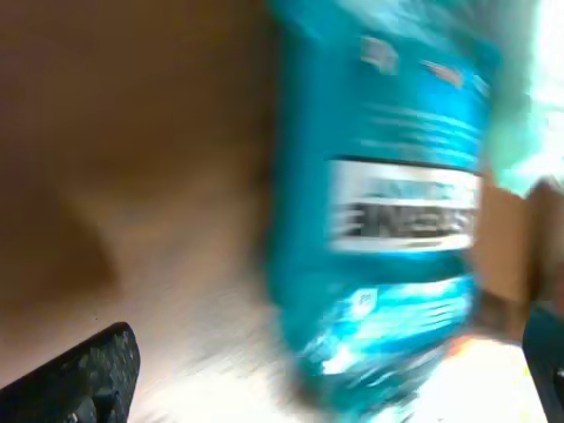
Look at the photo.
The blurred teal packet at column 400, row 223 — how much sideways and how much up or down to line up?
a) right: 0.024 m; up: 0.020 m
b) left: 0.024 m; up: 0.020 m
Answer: a
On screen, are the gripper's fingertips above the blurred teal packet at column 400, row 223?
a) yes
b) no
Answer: b
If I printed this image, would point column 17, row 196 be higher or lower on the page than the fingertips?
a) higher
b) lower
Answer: a
